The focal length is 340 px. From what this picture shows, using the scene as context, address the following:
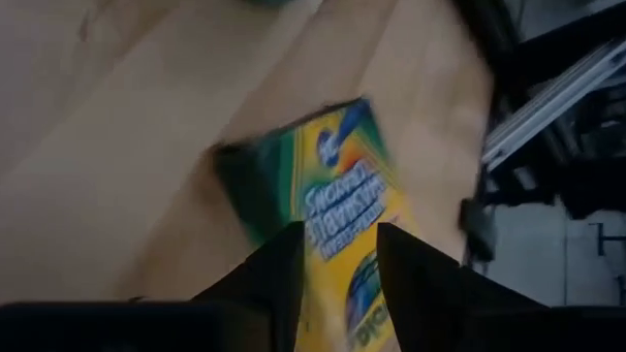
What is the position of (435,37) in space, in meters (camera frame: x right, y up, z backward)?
(0.100, 0.113, -0.273)

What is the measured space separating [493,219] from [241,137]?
0.764 ft

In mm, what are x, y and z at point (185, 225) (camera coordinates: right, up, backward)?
(-46, -18, -119)

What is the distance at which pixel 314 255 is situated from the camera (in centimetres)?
12.2

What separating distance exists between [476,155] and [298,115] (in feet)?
0.67

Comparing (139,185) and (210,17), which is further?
(210,17)

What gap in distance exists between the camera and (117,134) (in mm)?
108

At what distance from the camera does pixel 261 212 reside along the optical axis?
12.3cm

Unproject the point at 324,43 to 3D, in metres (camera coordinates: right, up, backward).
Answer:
(0.006, 0.072, -0.182)

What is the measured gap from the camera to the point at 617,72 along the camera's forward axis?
283 mm

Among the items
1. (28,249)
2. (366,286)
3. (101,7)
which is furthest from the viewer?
(366,286)

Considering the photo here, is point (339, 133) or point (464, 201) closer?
point (339, 133)

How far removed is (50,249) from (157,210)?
0.101 feet

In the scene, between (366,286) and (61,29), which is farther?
(366,286)

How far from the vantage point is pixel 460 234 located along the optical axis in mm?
256

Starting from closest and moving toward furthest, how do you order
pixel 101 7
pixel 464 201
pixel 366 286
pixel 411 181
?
1. pixel 101 7
2. pixel 366 286
3. pixel 411 181
4. pixel 464 201

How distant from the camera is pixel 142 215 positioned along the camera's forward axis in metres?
0.11

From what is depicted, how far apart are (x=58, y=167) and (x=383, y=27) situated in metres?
0.20

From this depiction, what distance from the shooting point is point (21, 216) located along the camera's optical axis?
0.296 ft

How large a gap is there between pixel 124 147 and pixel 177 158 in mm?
17

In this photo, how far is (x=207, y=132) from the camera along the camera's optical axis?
12.9 cm

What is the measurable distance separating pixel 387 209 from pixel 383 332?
53mm

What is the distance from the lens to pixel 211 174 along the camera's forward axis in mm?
128
